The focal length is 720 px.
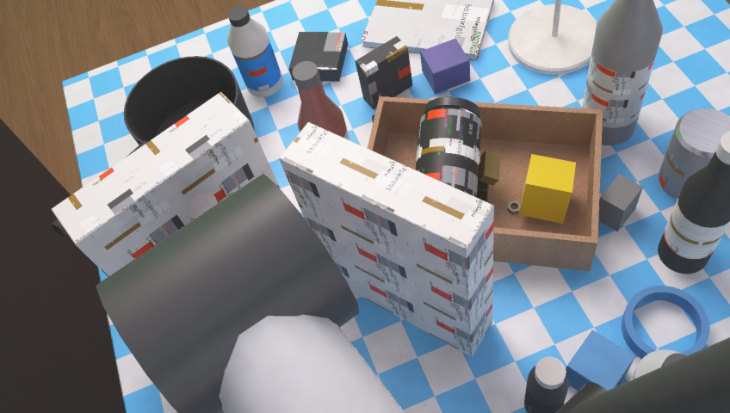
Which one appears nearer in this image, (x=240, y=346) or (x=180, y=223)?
(x=240, y=346)

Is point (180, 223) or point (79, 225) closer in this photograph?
point (79, 225)

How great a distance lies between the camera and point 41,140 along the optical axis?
7.235ft

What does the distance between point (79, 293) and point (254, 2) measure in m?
1.398

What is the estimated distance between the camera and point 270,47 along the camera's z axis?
3.556 ft

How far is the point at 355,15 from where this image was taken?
120.5 centimetres

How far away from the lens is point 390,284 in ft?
2.713

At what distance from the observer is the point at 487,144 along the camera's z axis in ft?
3.362

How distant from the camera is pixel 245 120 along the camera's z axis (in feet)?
2.384

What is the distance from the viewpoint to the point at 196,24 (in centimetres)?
237.9

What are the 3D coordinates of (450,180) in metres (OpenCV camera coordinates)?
(0.103, -0.032, 0.863)

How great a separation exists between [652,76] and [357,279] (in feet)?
1.771

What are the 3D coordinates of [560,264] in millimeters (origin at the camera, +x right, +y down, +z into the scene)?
(247, 73, 903)

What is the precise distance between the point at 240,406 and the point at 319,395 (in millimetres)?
45

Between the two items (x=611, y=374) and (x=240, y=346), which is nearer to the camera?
(x=240, y=346)

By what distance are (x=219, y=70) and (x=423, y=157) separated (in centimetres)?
37.6

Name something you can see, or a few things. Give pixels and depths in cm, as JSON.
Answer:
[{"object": "block", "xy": [619, 202], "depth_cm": 89.0}, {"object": "bottle", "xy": [546, 386], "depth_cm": 72.8}, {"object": "box", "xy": [321, 52], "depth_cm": 113.1}, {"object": "cube", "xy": [598, 363], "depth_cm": 78.9}]

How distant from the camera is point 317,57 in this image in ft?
3.698
